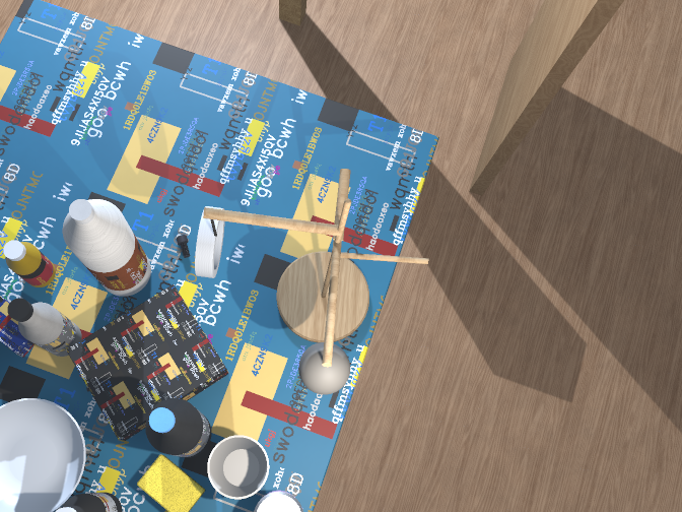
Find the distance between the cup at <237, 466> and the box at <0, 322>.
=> 0.4m
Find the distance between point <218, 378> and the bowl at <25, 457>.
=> 0.3m
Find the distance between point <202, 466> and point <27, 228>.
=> 0.5m
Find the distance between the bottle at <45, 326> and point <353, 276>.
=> 0.5m
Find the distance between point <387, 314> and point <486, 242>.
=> 0.4m
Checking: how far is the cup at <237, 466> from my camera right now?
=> 1.2m
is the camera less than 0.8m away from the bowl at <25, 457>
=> no
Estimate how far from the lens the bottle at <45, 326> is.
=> 1.1m
